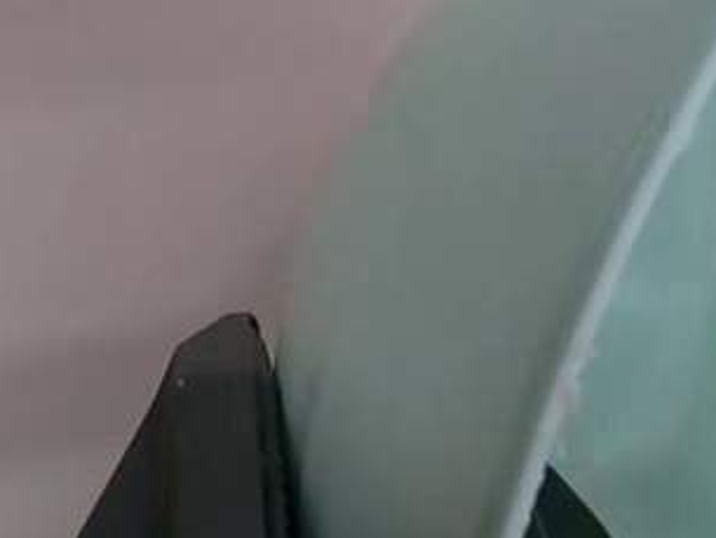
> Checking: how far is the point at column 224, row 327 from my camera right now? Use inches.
Measured from the camera, the point at column 224, row 327 is 3.2 in away.
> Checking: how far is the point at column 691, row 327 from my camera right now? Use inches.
Measured from the camera, the point at column 691, row 327 is 5.6 in away.
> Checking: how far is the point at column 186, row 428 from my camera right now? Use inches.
Measured from the camera, the point at column 186, row 428 is 2.7 in away.
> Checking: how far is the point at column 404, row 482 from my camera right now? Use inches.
Measured from the camera, the point at column 404, row 482 is 2.5 in away.
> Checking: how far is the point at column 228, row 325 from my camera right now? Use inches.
Measured from the camera, the point at column 228, row 325 is 3.2 in away.
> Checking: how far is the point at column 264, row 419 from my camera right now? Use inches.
Measured from the camera, the point at column 264, row 419 is 2.9 in away.
